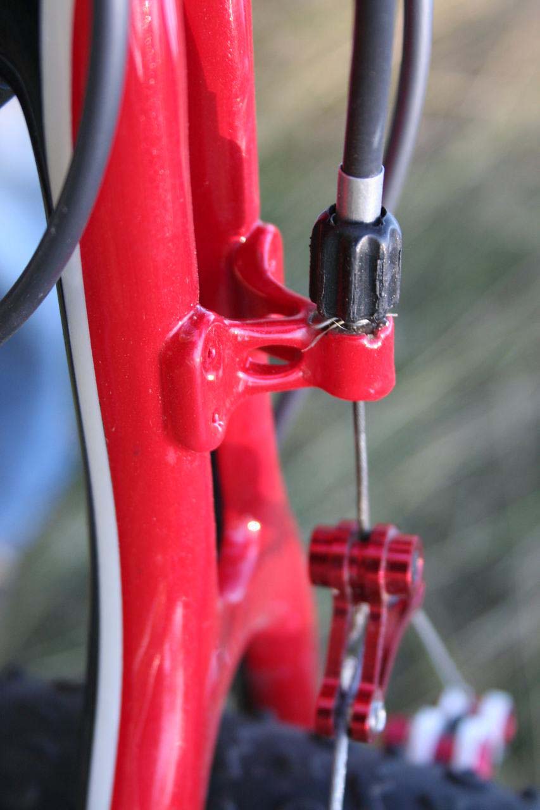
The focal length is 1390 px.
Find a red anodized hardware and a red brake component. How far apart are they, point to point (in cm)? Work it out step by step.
Red anodized hardware: at (387, 612), depth ≈ 20.6 cm
Red brake component: at (257, 335), depth ≈ 17.6 cm
Difference across the image ≈ 4.4 cm
Depth difference = 20.6 − 17.6 = 3.0 cm
Straight-line distance = √(difference across the image² + depth difference²) = √(4.4² + 3.0²) = 5.3 cm
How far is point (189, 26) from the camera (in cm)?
16.7
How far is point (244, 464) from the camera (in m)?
0.221
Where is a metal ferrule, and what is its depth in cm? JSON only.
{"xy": [359, 197], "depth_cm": 16.0}
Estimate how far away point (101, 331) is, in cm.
17.0
